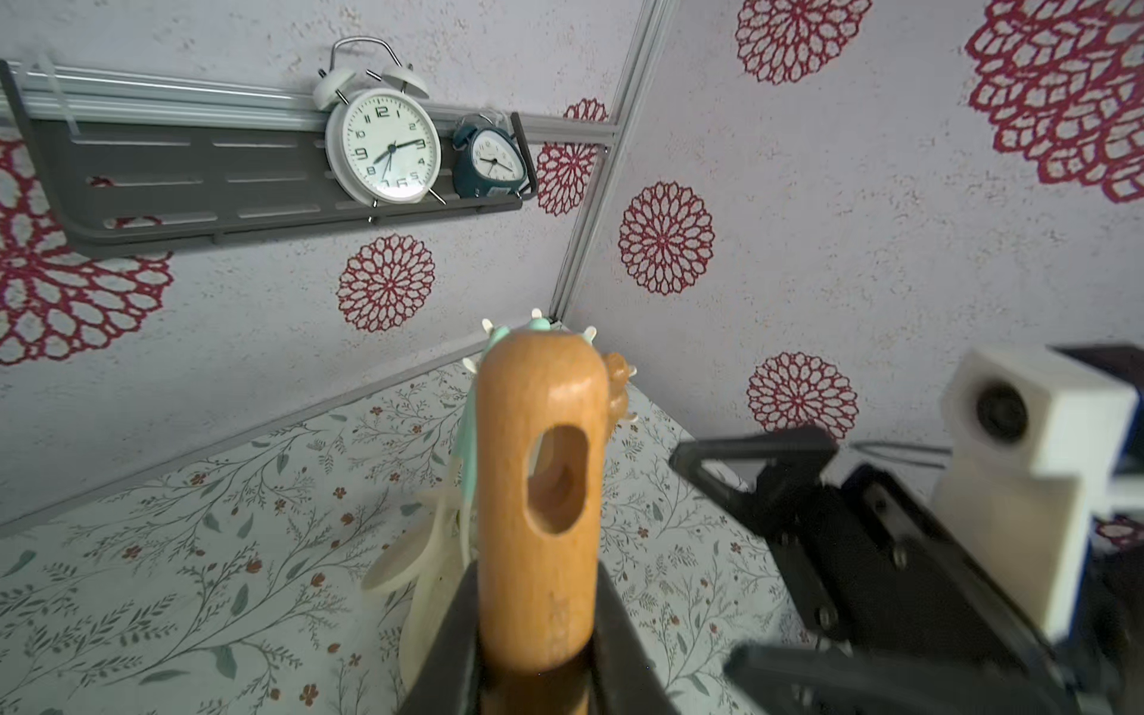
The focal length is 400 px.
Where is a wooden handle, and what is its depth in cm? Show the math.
Pixel: (530, 582)
Edge pixels: (542, 332), (545, 670)
Apparent size = √((545 − 542)² + (670 − 332)²) = 338 px
True size ≈ 4.9 cm
Depth = focal length × true size / apparent size = 400 × 4.9 / 338 = 5.8 cm
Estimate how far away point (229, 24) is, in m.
0.350
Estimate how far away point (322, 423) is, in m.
0.626
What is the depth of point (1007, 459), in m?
0.126
